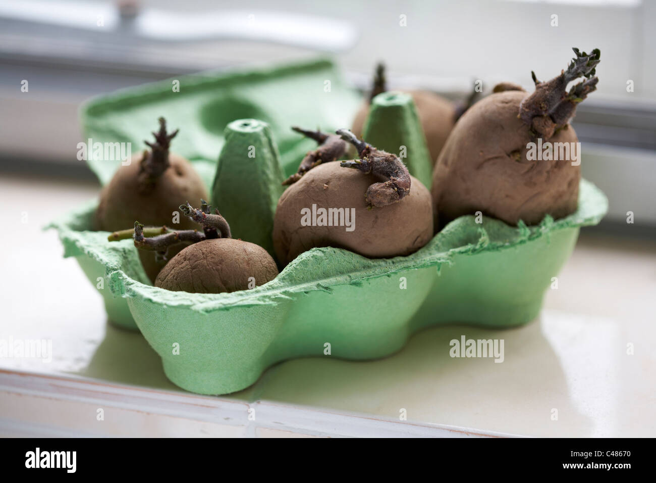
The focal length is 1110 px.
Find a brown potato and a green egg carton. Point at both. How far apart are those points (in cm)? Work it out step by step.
Brown potato: pixel (367, 220), depth ≈ 34.3 cm
Green egg carton: pixel (317, 275), depth ≈ 33.8 cm
Difference across the image ≈ 2.3 cm
Depth difference = 34.3 − 33.8 = 0.5 cm
Total distance = √(difference across the image² + depth difference²) = √(2.3² + 0.5²) = 2.4 cm
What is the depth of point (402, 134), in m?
0.384
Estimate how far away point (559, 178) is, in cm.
36.3
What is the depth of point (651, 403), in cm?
36.0
